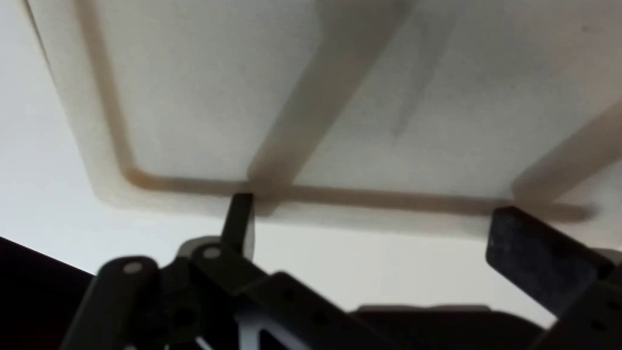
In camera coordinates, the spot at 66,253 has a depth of 12.3 in.
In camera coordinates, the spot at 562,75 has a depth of 5.0 in.
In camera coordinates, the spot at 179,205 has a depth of 6.5 in.
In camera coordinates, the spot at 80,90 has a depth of 5.4 in.
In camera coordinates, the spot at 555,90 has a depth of 5.1 in.
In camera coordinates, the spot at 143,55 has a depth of 5.1 in.
